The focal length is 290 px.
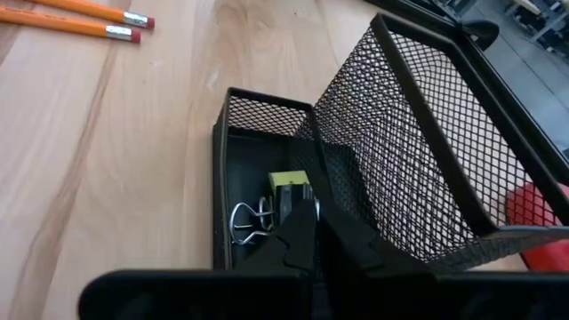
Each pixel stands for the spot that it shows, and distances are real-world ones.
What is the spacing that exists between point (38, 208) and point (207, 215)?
0.231 feet

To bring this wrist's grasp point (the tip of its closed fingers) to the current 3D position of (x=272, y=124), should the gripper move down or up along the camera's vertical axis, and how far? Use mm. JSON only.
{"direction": "up", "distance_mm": 41}

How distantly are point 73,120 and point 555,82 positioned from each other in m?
4.026

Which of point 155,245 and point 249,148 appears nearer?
point 155,245

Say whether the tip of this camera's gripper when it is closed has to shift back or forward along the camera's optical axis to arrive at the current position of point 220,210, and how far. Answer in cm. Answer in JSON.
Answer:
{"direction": "forward", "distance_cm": 3.0}

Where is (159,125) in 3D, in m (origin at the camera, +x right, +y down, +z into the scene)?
(-0.073, -0.021, 0.166)

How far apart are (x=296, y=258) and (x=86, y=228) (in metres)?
0.108

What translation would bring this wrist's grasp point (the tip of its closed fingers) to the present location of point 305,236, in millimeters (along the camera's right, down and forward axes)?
(-6, 1, -36)

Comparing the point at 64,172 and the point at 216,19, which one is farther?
the point at 216,19

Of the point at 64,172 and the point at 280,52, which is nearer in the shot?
the point at 64,172

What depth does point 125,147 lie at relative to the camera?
15.0cm

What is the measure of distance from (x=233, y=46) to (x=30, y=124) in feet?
0.486

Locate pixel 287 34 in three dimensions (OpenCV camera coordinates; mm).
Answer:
(2, -125, 281)

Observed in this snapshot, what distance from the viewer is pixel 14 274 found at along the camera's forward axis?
106 millimetres

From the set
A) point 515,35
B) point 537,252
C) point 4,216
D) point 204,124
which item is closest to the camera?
point 4,216

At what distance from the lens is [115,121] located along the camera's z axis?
0.512 ft

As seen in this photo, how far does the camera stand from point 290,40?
0.911 ft

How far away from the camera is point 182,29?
8.67 inches

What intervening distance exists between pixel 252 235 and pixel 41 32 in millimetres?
171

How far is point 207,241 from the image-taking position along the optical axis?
14.2 cm

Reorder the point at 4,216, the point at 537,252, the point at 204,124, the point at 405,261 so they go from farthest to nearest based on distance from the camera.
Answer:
the point at 537,252 → the point at 204,124 → the point at 4,216 → the point at 405,261

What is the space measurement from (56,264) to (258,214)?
88 mm

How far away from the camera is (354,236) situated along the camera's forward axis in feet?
0.235

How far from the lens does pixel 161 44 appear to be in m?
0.202

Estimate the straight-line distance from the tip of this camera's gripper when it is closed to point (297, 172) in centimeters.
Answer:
5.7

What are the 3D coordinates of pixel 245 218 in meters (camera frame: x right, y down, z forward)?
(-0.022, 0.031, 0.154)

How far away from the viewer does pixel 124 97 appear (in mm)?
166
